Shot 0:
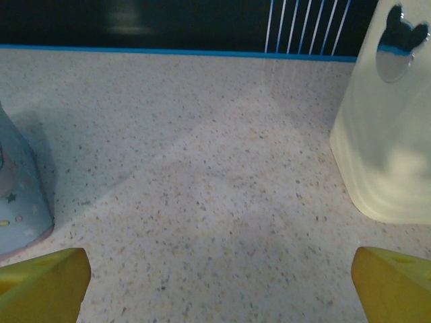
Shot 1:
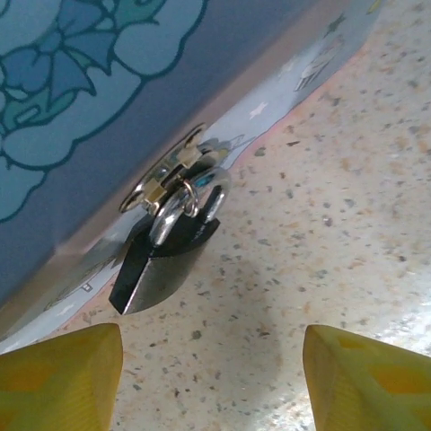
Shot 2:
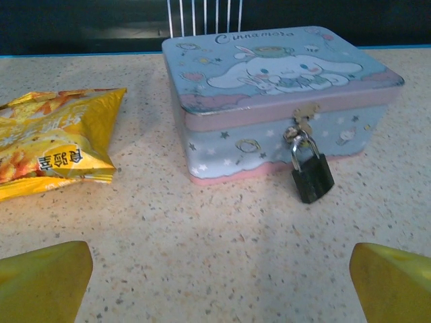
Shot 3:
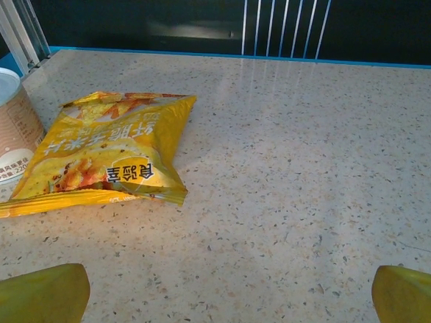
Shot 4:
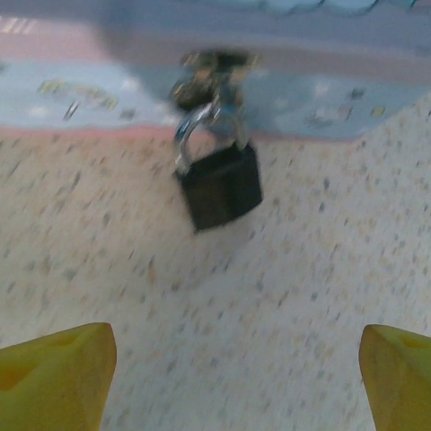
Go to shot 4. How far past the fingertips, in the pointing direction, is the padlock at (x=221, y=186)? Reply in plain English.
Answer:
I'd say 5.3 cm.
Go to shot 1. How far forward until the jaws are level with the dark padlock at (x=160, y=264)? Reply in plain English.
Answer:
1.1 cm forward.
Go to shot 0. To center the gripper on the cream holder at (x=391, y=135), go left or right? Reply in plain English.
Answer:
Right, as far as I can tell.
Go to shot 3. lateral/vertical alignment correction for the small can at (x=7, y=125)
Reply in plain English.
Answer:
About 16.5 cm left and 1.1 cm up.
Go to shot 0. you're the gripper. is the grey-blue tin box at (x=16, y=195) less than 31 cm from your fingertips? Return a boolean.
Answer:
True
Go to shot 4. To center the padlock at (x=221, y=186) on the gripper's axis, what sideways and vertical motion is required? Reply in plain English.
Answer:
0.6 cm left and 2.3 cm up to line up with the padlock at (x=221, y=186).
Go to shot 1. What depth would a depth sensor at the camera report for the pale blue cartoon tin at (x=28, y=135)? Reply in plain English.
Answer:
About 5.9 cm from the camera.
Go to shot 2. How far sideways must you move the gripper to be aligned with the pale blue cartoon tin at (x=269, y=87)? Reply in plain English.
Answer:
Something like 3.5 cm right.
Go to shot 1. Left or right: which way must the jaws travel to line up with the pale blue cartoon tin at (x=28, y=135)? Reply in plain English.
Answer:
Easy: left.
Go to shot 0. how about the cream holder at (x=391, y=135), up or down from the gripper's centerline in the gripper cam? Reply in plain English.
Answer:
The answer is up.
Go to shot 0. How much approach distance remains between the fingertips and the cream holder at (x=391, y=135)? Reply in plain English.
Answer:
10.3 cm in the pointing direction.
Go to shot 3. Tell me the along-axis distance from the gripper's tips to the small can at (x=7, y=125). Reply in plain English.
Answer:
Close to 13.3 cm.
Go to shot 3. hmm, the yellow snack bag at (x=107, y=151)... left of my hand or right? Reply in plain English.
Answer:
Left for the yellow snack bag at (x=107, y=151).
